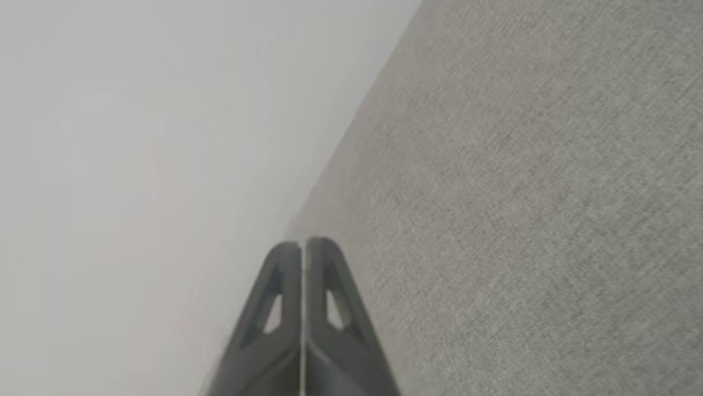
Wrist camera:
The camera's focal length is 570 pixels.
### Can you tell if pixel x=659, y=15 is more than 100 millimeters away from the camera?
yep

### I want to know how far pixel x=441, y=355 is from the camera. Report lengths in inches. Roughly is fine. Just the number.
9

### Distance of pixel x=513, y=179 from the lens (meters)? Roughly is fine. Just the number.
0.23

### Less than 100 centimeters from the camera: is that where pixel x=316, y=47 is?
yep

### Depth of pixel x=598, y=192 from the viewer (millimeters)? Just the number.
194

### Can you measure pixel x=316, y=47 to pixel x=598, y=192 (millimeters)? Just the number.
409

